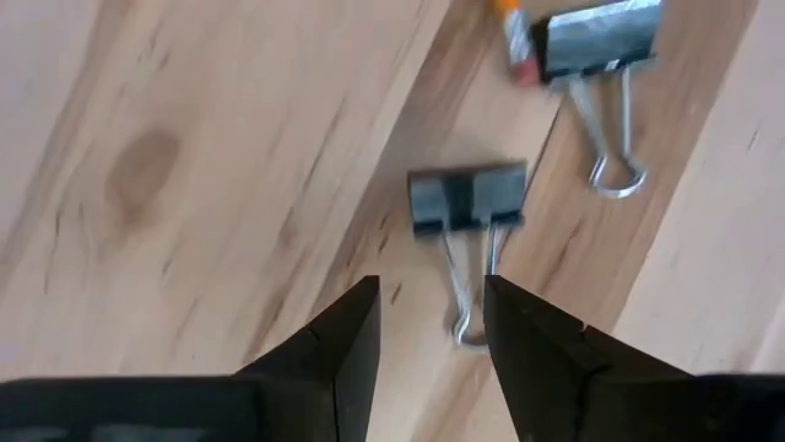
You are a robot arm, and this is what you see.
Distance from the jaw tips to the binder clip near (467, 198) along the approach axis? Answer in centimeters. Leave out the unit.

1.5

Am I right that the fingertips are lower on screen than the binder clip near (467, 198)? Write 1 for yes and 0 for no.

1

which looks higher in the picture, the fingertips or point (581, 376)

the fingertips

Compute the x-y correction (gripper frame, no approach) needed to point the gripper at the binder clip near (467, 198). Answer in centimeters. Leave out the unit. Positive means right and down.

0.9, -2.1

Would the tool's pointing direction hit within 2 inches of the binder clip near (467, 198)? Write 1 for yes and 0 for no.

1

